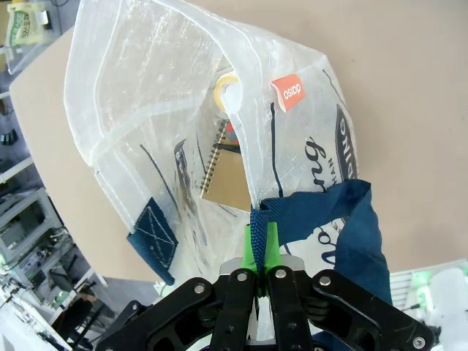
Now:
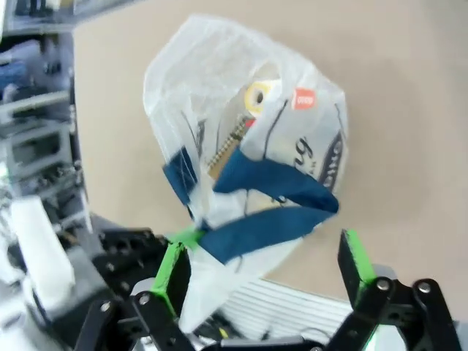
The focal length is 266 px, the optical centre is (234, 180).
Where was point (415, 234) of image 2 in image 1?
[445, 179]
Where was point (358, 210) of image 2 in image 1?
[380, 177]
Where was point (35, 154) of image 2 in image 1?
[24, 230]
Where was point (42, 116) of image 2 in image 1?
[17, 190]
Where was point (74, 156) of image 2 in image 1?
[59, 219]
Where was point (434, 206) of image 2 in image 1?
[455, 144]
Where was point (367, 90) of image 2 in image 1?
[348, 42]
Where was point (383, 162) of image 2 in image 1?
[391, 116]
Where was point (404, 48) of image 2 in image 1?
out of view
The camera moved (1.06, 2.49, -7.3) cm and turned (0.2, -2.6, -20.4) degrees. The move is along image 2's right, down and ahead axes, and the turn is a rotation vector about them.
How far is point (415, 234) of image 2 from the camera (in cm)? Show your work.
Match in image 1: (445, 179)
Lens distortion: too large to triangulate
Estimated depth ≈ 39.6 cm
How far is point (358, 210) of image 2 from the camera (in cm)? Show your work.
Match in image 1: (380, 177)
Lens distortion: too large to triangulate
Estimated depth ≈ 43.1 cm
